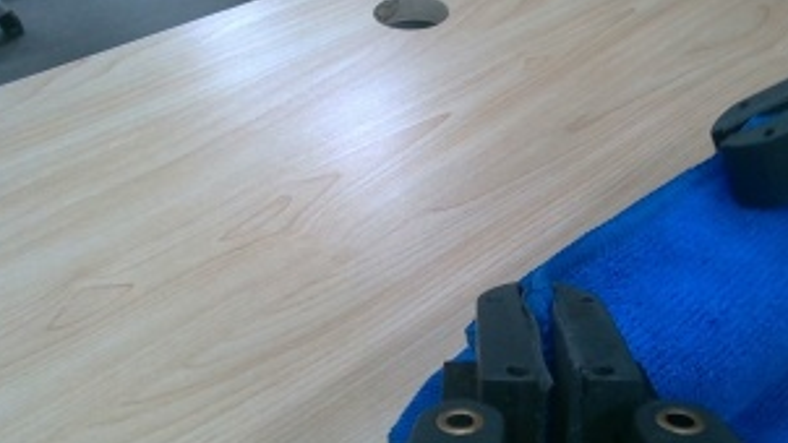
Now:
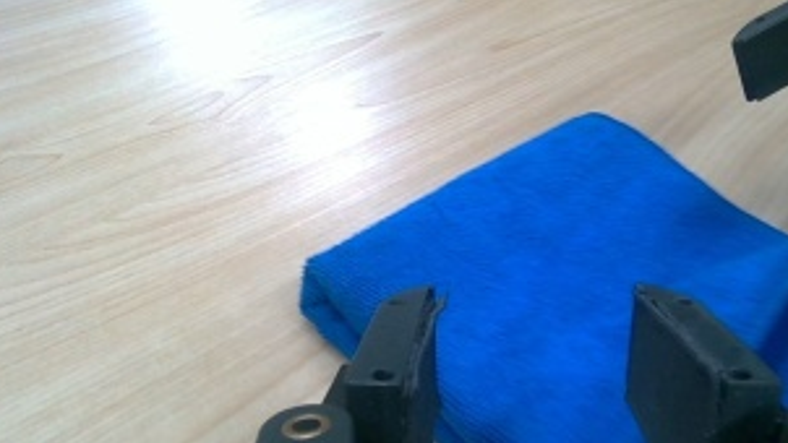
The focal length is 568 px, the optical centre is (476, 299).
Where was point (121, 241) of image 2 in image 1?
[201, 392]
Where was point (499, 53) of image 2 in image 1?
[577, 134]
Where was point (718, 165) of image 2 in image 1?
out of view
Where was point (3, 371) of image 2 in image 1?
out of view
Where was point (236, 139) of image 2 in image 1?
[310, 257]
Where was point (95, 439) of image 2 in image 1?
out of view
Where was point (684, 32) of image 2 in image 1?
hidden
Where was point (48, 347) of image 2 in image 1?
out of view
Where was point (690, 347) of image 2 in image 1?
on the gripper
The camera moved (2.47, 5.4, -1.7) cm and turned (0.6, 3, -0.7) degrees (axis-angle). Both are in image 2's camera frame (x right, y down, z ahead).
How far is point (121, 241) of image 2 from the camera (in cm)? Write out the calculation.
In image 1: (201, 392)
Lens distortion: small
Without the rotation = (201, 392) rotated by (-0.6, -3, 0.7) degrees = (162, 397)
Shift in y = 397 - 241 = 156 px
Pixels from centre = 397 - 299 = 98 px
Depth = (focal length · move down - pixels from centre · move ahead) / shift = (568 · 5.4 - 98 · (-1.7)) / 156 = (3067.2 - (-166.6)) / 156 = 3233.8 / 156 = 20.7 cm
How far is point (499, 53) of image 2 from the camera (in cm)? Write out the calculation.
In image 1: (577, 134)
Lens distortion: small
Without the rotation = (577, 134) rotated by (-0.6, -3, 0.7) degrees = (548, 143)
Shift in y = 143 - 53 = 90 px
Pixels from centre = 143 - 299 = -156 px
Depth = (focal length · move down - pixels from centre · move ahead) / shift = (568 · 5.4 - (-156) · (-1.7)) / 90 = (3067.2 - 265.2) / 90 = 2802 / 90 = 31.1 cm
